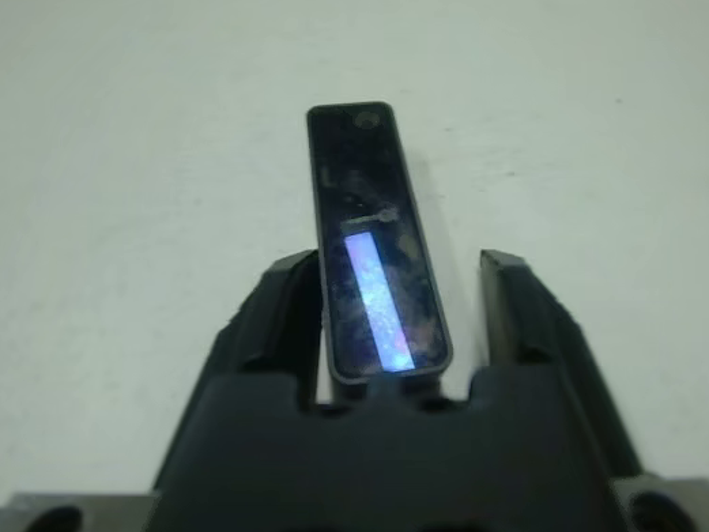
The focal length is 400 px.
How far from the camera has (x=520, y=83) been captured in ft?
0.49

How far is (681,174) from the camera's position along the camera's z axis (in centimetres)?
12.7

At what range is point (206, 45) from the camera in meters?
0.17

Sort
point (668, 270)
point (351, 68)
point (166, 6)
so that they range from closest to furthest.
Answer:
point (668, 270), point (351, 68), point (166, 6)

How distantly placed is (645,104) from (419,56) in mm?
87

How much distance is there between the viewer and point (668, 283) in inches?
4.25

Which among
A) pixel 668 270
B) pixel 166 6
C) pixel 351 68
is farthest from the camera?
pixel 166 6

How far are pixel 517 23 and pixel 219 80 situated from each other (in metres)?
0.12

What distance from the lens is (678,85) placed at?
5.78 inches

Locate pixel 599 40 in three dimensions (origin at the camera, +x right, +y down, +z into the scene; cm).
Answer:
(10.2, -9.5, 16.2)

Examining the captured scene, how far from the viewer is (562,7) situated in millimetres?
174

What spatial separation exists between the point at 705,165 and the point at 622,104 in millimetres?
36

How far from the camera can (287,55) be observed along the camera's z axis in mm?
164

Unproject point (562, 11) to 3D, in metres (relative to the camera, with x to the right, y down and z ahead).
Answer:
(0.091, -0.112, 0.172)

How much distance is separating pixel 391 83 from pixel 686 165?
0.11m

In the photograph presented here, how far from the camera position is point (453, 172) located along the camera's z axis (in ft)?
0.43

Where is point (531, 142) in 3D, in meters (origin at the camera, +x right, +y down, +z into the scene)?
(0.061, -0.043, 0.136)

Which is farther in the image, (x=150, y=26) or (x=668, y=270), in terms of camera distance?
(x=150, y=26)

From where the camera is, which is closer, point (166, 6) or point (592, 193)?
point (592, 193)

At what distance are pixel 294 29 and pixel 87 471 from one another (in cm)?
16.5

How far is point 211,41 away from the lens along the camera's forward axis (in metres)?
0.17

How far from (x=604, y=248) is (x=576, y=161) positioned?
0.113 feet

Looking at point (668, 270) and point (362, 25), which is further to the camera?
point (362, 25)
